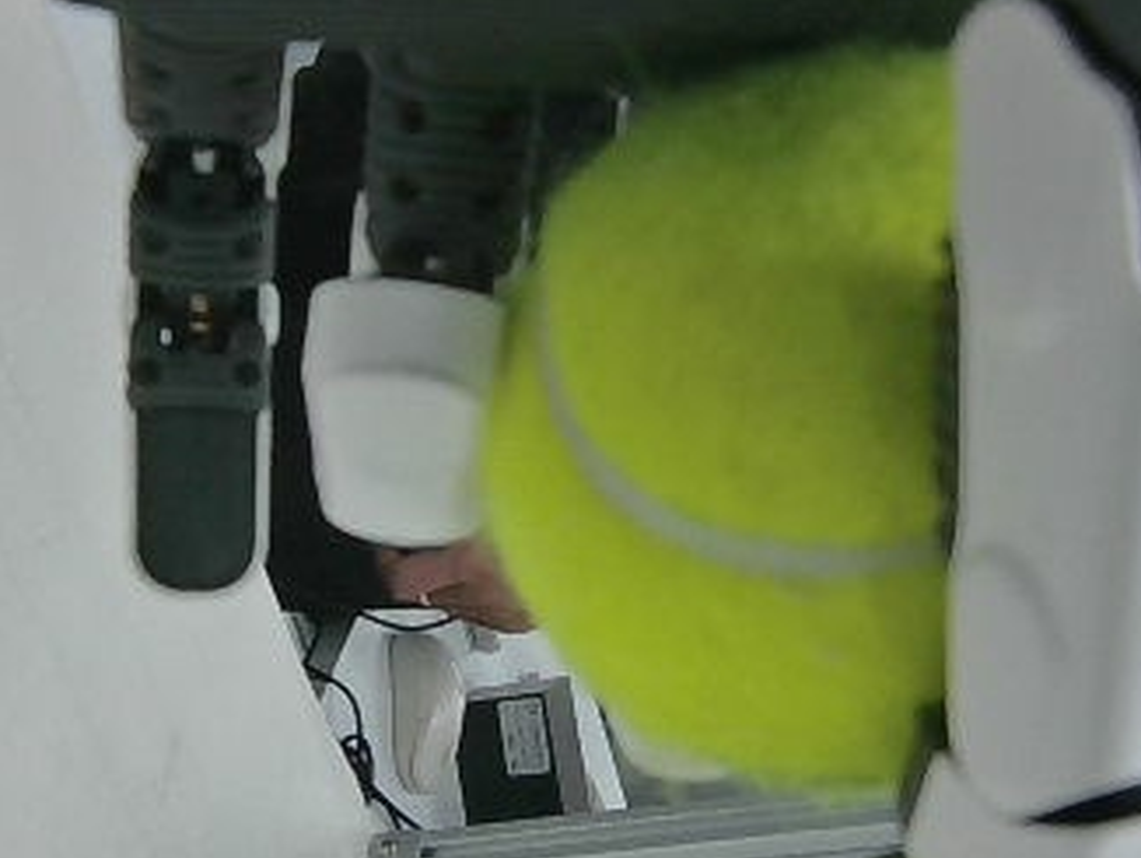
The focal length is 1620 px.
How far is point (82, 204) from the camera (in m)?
0.559
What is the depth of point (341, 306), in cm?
14.2
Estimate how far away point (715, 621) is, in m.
0.110
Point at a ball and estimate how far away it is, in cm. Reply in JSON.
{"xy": [743, 421], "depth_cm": 10.5}
